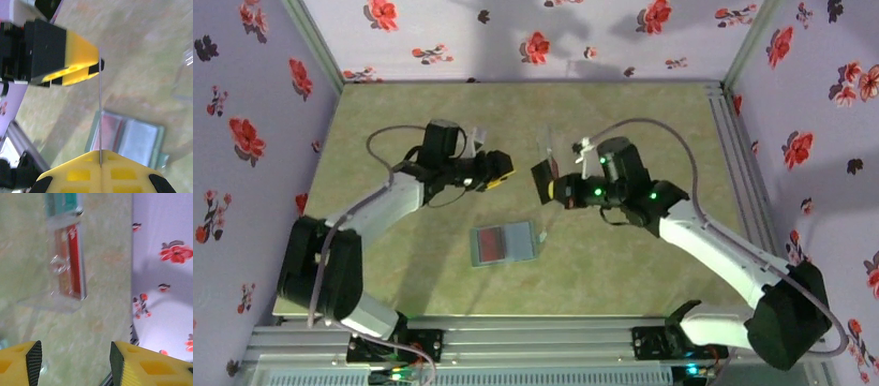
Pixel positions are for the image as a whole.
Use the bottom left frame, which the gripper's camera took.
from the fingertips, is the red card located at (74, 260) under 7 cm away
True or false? False
